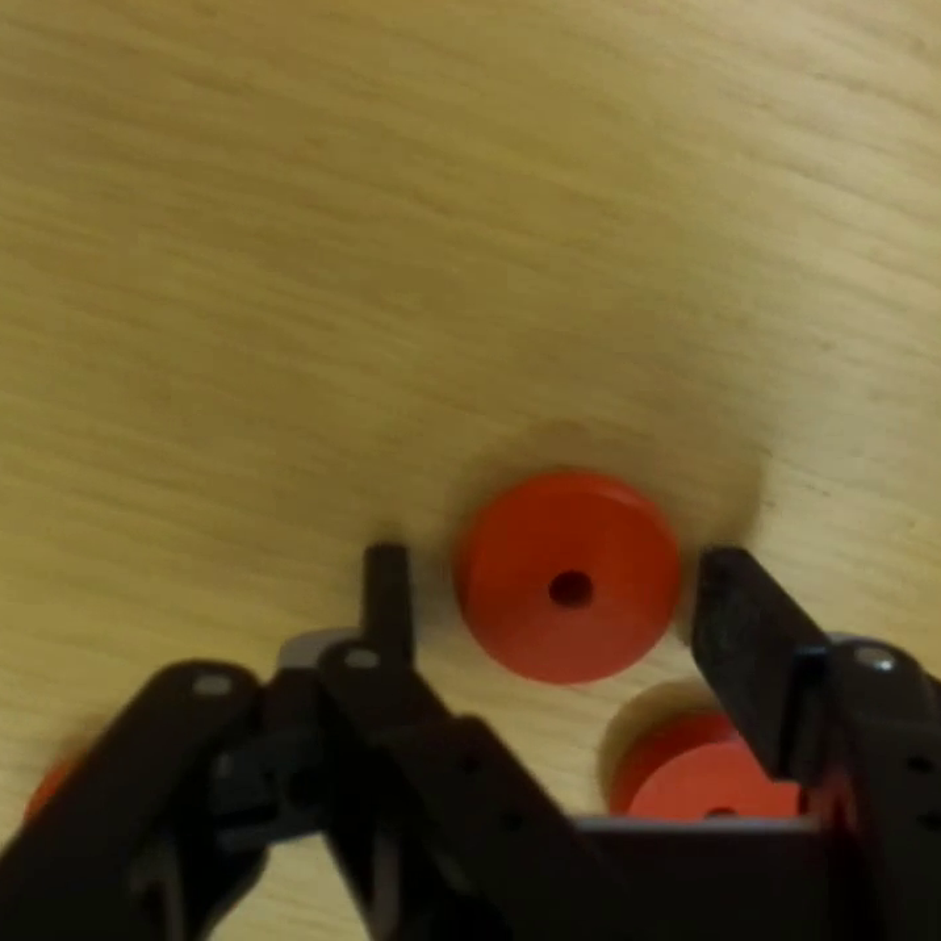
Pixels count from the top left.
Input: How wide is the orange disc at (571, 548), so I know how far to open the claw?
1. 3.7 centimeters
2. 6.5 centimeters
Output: 1. 3.7 centimeters
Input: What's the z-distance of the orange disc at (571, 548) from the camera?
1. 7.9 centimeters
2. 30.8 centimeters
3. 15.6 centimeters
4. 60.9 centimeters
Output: 3. 15.6 centimeters
